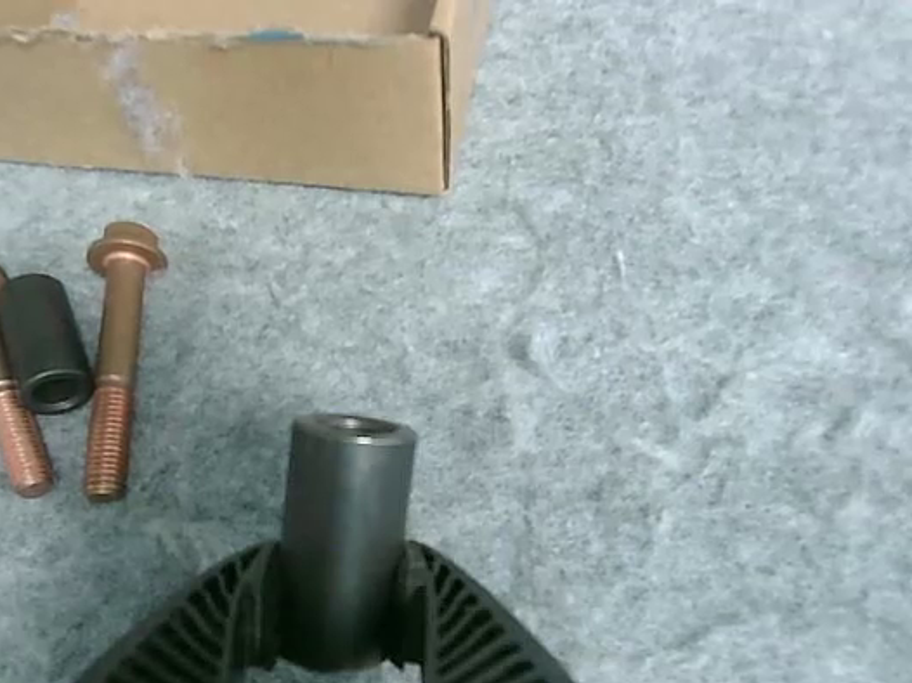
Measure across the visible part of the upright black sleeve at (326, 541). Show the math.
Physical size ≈ 1.8 cm
Endpoints: (280, 535), (401, 551)
Size in pixels = √((401 - 280)² + (551 - 535)²) = 122 px
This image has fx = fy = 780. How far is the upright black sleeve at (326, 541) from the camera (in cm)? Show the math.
Depth = focal length × physical size / size in pixels = 780 × 1.8 / 122 = 11.5 cm
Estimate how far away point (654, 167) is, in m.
0.22
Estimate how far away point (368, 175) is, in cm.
21.5
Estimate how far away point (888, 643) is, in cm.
15.6
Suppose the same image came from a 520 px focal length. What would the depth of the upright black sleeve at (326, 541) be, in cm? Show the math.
Depth = focal length × physical size / size in pixels = 520 × 1.8 / 122 = 7.7 cm
